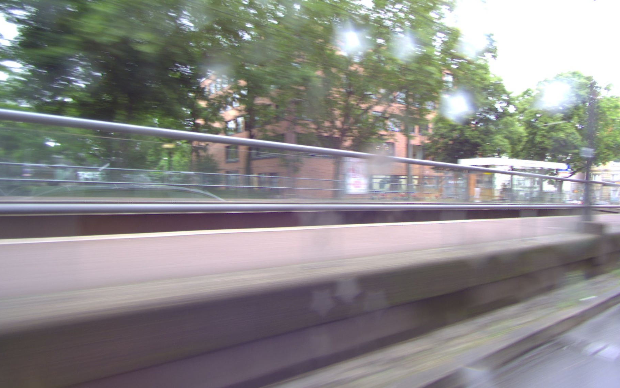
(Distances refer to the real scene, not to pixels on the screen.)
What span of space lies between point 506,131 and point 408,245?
29.8 metres

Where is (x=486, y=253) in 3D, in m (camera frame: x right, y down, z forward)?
(2.01, 0.65, 3.79)

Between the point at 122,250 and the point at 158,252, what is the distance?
1.27 ft

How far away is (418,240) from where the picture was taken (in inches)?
176

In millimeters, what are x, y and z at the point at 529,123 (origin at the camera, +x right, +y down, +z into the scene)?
(26719, -8266, 40528)

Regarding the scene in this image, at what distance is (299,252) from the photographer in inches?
139

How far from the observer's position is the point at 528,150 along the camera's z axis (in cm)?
4139

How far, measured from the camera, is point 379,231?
5.25 m

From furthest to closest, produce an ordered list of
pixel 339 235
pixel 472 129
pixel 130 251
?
pixel 472 129
pixel 339 235
pixel 130 251

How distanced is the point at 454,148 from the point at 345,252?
104ft

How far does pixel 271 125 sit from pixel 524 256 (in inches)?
1021

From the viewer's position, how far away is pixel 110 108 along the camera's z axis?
1578cm

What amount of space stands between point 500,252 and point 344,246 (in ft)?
6.02

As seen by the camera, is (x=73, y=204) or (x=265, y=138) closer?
(x=73, y=204)

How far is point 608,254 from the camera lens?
6.49 meters

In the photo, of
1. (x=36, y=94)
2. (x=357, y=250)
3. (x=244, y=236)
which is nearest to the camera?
(x=357, y=250)

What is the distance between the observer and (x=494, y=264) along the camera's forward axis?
3799 millimetres

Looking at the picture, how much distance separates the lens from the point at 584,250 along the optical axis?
18.1ft

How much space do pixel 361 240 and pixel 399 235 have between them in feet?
2.97

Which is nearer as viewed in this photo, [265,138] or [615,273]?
[615,273]

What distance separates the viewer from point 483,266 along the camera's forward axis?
12.1 ft

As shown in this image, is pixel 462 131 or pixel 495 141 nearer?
pixel 495 141

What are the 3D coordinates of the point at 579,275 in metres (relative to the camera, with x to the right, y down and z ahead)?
(4.65, 1.35, 5.69)
